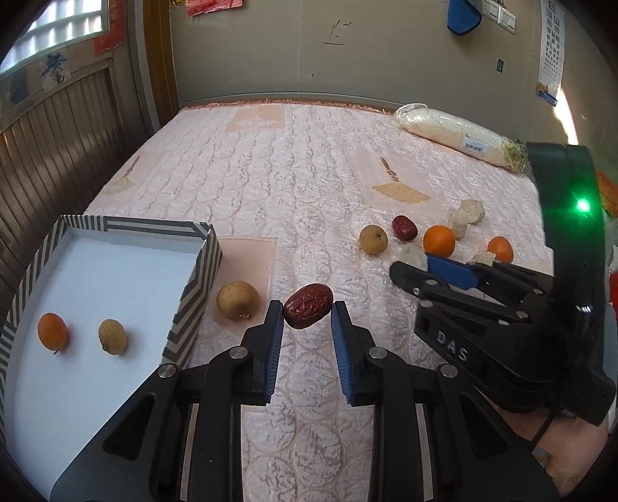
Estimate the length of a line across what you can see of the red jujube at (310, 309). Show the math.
Real size ≈ 1.9 cm
Opposite edges: (298, 290), (318, 321)
Apparent size = √((318 - 298)² + (321 - 290)²) = 37 px
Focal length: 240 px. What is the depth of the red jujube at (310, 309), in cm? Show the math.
Distance = focal length · real size / apparent size = 240 · 1.9 / 37 = 12.3 cm
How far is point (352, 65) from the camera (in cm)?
50.1
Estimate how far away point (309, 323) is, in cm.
11.7
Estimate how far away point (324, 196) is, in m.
0.243
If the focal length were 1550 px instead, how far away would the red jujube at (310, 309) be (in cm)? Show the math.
Distance = focal length · real size / apparent size = 1550 · 1.9 / 37 = 79.6 cm
